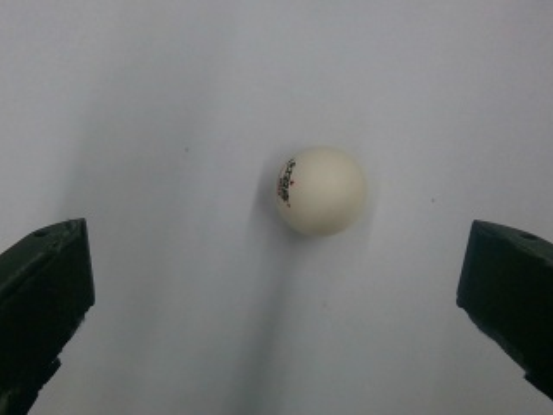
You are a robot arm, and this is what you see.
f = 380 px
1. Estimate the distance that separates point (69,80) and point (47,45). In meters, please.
Estimated: 0.028 m.
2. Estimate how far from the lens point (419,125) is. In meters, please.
It's 0.196 m away.
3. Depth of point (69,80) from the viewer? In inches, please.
I'd estimate 8.1 in.
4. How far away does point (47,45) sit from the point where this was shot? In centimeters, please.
That's 20.9 cm.
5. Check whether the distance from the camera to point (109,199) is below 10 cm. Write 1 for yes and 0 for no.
0
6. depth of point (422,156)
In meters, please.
Point (422,156) sits about 0.194 m away.
